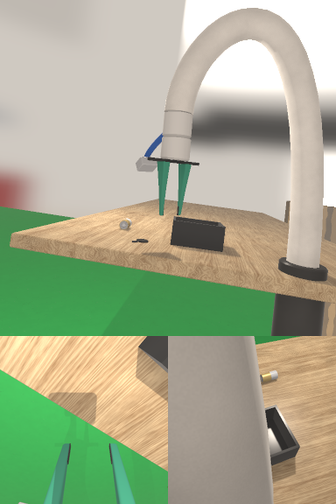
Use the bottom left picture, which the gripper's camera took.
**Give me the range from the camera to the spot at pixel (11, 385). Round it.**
About 100cm.

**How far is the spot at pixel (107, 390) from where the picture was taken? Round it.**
That's 19cm.

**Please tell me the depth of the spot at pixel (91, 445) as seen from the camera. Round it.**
Somewhere near 143cm.

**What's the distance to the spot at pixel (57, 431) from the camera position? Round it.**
130cm, roughly.

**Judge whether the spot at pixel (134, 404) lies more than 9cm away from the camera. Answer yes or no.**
Yes

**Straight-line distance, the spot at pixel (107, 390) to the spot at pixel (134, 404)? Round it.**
Estimated: 5cm.

